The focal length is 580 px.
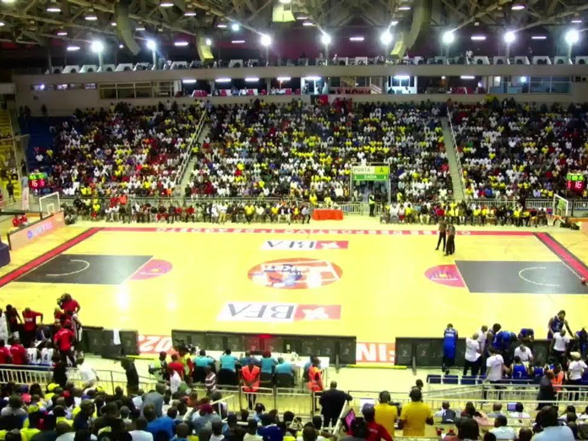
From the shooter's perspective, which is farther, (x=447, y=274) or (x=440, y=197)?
(x=440, y=197)

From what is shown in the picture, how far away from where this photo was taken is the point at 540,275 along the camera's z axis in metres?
21.8

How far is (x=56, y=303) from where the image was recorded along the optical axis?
2024 cm

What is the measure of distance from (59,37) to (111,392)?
29913 mm

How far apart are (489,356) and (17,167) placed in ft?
114

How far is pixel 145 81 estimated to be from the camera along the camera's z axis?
43714 millimetres

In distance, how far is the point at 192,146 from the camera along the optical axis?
38.5m

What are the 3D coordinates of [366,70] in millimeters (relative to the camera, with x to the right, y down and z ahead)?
(5097, -10505, 40682)

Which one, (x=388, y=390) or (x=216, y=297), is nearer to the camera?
(x=388, y=390)

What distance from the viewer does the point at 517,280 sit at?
21.3m

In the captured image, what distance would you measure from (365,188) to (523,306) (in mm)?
16082

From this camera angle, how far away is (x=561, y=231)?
28.2 m

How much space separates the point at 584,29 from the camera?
3377cm

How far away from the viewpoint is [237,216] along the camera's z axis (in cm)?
3171

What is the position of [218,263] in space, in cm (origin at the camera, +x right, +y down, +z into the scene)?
(-308, 178, 2420)

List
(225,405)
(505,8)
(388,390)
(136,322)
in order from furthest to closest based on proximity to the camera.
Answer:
(505,8)
(136,322)
(388,390)
(225,405)

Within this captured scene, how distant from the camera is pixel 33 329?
51.5 feet

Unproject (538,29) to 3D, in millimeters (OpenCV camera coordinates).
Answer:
(17760, -13854, 41532)

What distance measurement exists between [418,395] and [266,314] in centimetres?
1034

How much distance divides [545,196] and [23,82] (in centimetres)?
3770

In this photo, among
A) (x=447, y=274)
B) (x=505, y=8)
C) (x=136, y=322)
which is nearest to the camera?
(x=136, y=322)

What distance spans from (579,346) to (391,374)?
4.66 metres

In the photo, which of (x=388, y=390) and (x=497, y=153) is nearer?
(x=388, y=390)
